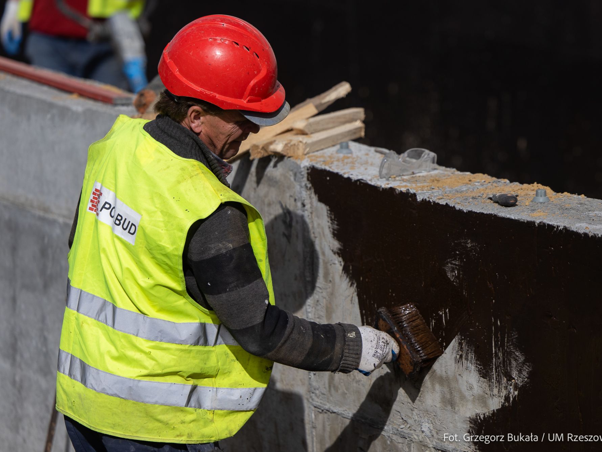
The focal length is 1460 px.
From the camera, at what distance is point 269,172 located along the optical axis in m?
5.81

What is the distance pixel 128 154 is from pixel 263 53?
19.8 inches

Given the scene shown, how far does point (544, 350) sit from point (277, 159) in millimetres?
1775

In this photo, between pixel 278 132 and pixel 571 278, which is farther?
pixel 278 132

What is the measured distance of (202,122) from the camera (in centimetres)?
435

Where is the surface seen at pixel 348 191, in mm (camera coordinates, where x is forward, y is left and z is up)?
(5275, -172, 124)

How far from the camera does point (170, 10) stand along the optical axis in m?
17.1

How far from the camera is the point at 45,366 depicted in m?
7.77

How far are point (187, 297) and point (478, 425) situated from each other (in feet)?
3.80

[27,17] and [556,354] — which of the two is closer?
[556,354]

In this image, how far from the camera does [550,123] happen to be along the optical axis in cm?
1231

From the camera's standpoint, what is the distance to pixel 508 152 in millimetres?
12686

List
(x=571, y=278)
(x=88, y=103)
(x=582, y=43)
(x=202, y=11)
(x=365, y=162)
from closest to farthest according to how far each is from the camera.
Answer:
(x=571, y=278) → (x=365, y=162) → (x=88, y=103) → (x=582, y=43) → (x=202, y=11)

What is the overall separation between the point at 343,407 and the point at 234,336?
5.20 ft

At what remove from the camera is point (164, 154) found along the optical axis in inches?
166

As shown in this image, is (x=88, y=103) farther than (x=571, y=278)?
Yes

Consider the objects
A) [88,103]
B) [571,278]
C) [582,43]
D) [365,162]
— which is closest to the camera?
[571,278]

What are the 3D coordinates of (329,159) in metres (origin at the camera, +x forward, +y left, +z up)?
(5.62, -0.11, 0.26)

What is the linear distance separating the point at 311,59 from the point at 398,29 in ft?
4.96

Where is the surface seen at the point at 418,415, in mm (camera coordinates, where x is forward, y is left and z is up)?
(5152, -416, -669)

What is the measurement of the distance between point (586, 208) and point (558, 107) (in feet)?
25.9

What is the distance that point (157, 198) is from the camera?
412 cm

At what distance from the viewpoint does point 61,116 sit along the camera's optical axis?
723cm
